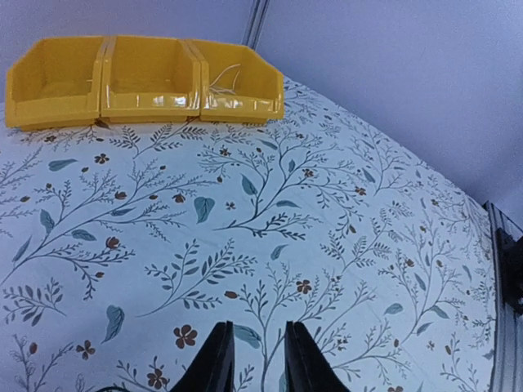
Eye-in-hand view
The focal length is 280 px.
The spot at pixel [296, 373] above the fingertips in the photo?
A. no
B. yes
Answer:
A
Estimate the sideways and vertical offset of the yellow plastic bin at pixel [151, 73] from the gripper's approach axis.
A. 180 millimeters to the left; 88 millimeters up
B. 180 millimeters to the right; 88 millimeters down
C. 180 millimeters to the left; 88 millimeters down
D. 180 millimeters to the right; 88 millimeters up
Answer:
A
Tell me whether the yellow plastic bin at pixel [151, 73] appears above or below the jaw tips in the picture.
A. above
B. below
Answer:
A
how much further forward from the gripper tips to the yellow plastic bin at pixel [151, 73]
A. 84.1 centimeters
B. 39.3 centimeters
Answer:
B
